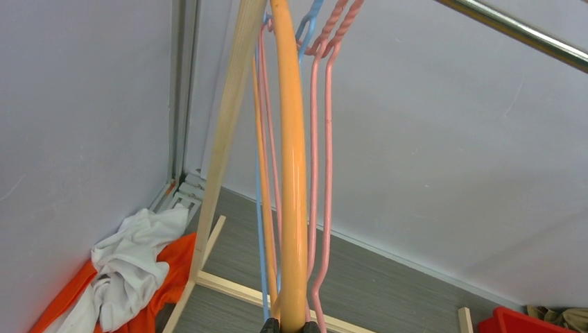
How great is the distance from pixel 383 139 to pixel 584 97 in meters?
0.26

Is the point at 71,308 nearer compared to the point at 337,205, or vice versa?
the point at 71,308

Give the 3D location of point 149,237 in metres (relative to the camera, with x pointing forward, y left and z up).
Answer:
(0.498, 0.241, -0.115)

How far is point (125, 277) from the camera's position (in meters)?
0.45

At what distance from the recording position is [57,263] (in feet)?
1.28

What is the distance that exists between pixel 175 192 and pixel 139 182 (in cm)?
8.2

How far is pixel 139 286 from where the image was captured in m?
0.45

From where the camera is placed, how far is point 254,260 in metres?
0.56

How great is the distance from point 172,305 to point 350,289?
33.4 centimetres

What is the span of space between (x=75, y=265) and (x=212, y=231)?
0.685ft

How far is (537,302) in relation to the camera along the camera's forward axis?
2.415 feet

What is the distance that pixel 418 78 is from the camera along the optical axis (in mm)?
424

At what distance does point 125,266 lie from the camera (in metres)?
0.46

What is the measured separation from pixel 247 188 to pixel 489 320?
0.59 metres

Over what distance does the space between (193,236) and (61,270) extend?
0.19 m

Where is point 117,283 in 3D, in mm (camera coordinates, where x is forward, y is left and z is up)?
(461, 274, -178)

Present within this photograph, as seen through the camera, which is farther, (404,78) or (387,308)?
(387,308)

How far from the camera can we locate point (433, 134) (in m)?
0.48

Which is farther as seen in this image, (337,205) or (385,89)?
(337,205)

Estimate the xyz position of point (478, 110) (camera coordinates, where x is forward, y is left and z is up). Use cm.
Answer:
(43.4, -27.0, 8.5)

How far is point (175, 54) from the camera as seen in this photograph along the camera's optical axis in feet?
1.44
